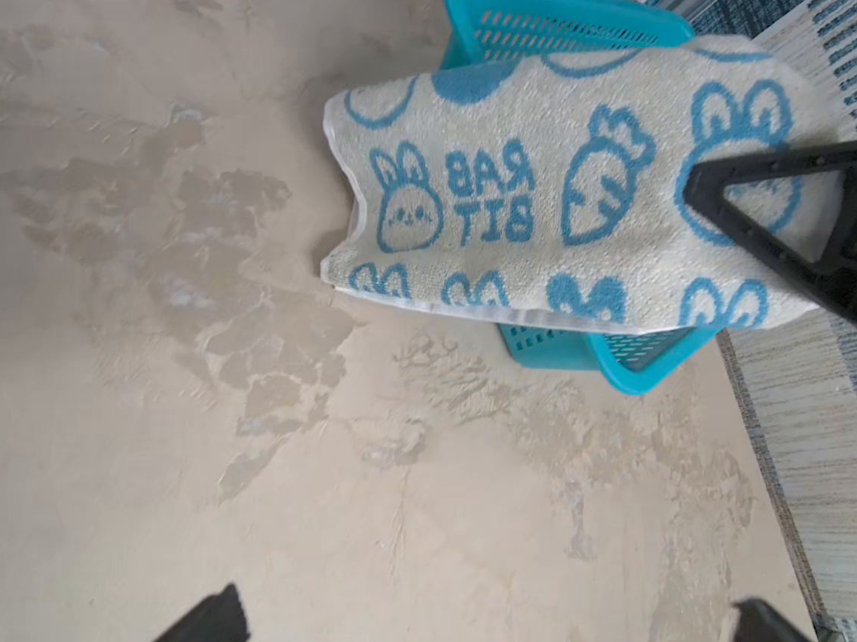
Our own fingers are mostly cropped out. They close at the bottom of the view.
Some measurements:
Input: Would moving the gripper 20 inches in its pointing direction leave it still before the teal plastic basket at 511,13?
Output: No
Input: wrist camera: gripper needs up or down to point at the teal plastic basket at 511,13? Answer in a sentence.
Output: Head up to aim at the teal plastic basket at 511,13.
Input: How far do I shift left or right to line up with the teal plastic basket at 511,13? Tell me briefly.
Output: About 1 inch right, I think.
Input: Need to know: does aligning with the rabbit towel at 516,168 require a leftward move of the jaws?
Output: No
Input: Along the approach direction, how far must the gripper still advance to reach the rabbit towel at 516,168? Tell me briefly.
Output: Approx. 8 inches.
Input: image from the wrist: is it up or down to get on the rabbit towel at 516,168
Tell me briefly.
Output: Up, in its own frame.
